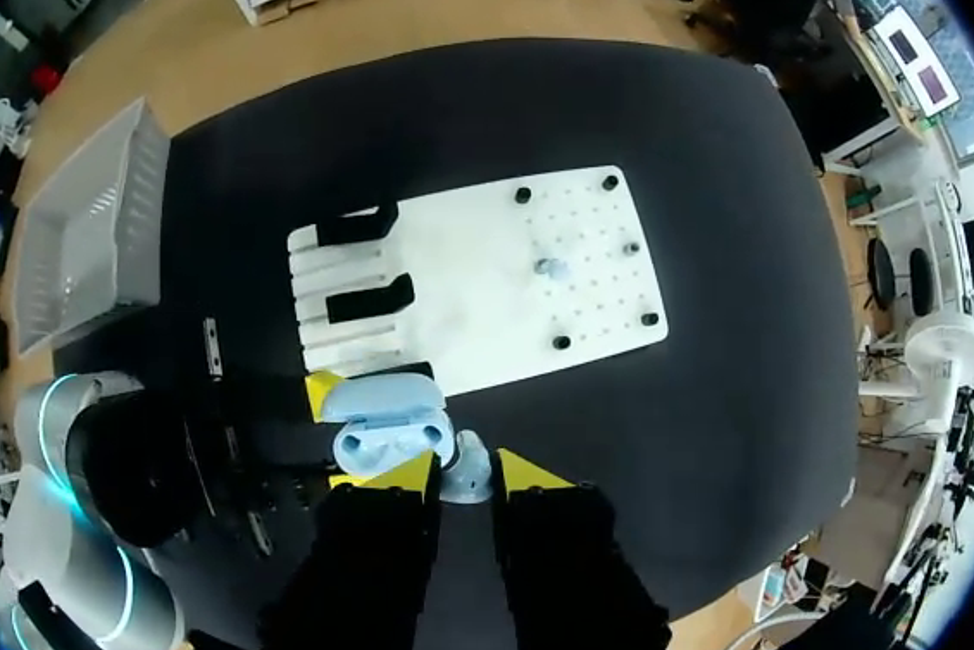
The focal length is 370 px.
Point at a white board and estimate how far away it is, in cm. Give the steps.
Location: (487, 318)
Endpoints: (450, 191), (495, 385)
Span in pixels = sqrt((495 - 450)**2 + (385 - 191)**2) = 199 px
Physical span ~ 15.8 cm
Distance = focal length * physical span / span in pixels = 370 * 15.8 / 199 = 29.4 cm
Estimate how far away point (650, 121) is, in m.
0.305
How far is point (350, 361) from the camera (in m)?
0.269
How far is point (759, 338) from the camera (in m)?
0.294
